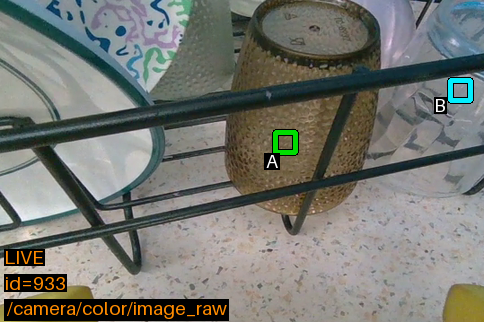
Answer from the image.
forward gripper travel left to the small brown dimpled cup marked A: 6 centimeters
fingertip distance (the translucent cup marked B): 12 centimeters
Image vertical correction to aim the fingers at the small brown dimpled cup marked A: Up
